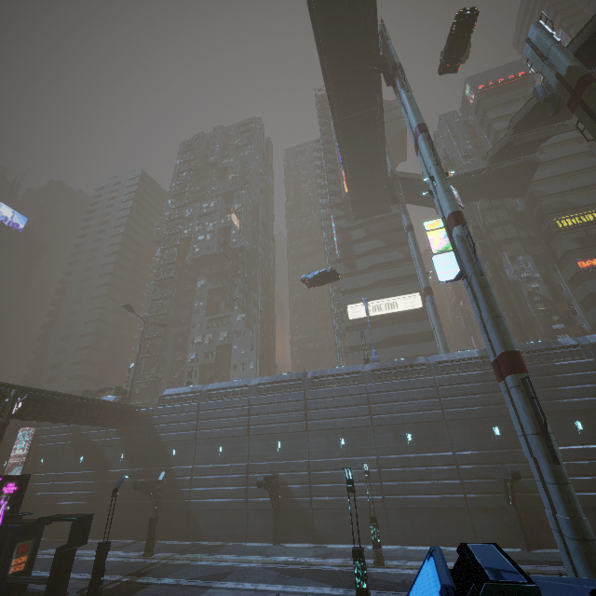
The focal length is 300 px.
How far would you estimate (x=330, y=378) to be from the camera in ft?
97.3

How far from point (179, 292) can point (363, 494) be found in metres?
48.5

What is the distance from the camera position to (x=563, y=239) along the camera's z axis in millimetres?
37844

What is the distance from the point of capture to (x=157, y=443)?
1259 inches

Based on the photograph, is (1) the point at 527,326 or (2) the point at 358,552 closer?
(2) the point at 358,552

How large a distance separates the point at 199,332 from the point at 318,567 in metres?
41.8

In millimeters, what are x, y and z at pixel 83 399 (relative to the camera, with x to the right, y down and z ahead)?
(-20619, 9706, 28625)

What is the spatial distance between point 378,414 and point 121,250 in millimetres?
72861

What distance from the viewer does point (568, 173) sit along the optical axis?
4147 cm

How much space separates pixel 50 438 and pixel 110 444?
9.61 meters

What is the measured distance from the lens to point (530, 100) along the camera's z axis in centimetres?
2841

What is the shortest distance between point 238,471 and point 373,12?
44416 millimetres

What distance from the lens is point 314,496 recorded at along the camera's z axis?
2542 cm

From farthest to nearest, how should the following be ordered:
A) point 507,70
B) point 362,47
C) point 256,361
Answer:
point 507,70 → point 256,361 → point 362,47

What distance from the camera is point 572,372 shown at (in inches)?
931

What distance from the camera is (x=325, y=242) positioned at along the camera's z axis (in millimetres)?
56375

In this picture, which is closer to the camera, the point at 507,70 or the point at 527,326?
the point at 527,326

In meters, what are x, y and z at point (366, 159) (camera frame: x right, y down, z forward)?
(9.25, -18.69, 40.28)

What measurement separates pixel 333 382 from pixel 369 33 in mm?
33586

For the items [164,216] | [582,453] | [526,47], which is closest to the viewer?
[582,453]

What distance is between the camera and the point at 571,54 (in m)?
21.5

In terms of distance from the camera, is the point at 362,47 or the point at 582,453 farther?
the point at 362,47

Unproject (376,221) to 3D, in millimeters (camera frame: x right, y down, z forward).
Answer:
(13484, -13165, 51062)
